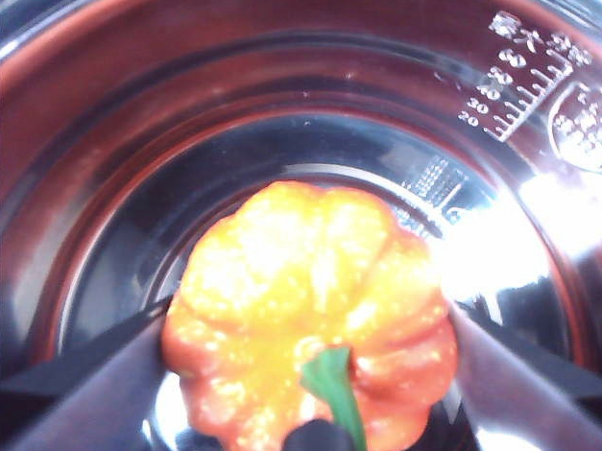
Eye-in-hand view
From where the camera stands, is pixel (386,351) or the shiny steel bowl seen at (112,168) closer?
Going with pixel (386,351).

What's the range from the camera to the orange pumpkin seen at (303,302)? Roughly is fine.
Roughly 11 centimetres.

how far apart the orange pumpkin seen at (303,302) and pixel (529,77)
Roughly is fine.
roughly 10 centimetres

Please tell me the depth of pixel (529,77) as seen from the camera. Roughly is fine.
It's roughly 13 centimetres from the lens.

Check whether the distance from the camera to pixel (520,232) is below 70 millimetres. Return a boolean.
False

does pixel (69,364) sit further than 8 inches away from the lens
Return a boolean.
False

